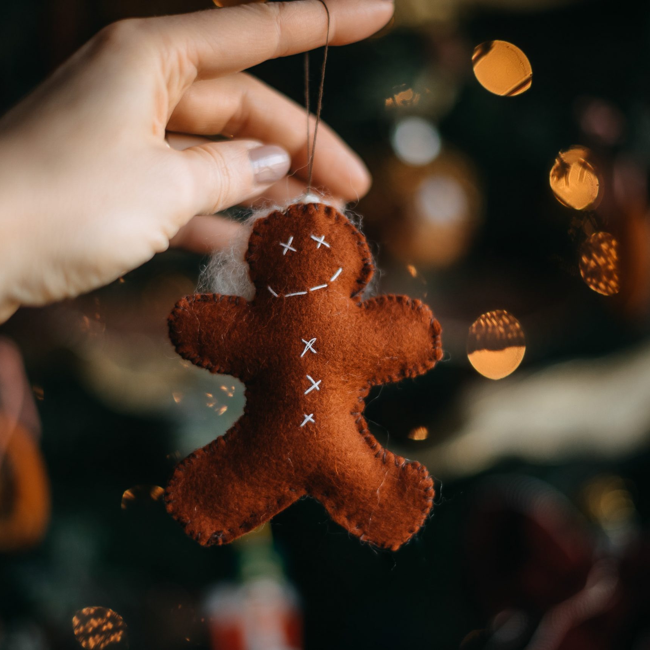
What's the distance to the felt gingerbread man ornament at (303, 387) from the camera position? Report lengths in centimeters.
17.4cm
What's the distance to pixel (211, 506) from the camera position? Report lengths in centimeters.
17.8cm
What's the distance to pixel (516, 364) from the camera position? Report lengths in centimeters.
26.0cm
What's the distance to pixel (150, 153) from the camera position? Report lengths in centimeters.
16.7cm
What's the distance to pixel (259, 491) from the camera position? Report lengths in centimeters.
17.9cm
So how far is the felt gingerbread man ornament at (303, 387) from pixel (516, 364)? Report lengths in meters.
0.126m
